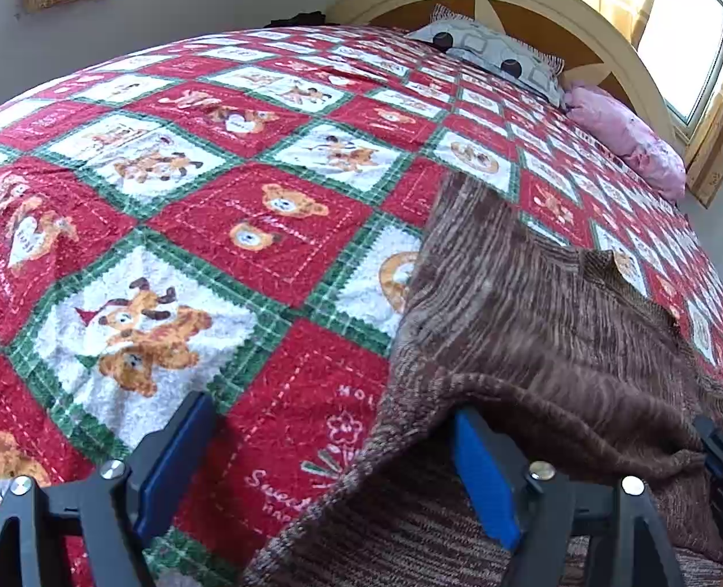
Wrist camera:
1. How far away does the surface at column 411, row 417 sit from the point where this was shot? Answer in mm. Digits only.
106
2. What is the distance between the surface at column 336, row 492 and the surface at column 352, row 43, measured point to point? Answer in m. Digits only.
0.842
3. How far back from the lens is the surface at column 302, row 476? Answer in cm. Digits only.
10.2
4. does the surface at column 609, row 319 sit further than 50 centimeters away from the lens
No
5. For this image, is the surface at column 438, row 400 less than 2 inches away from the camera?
No
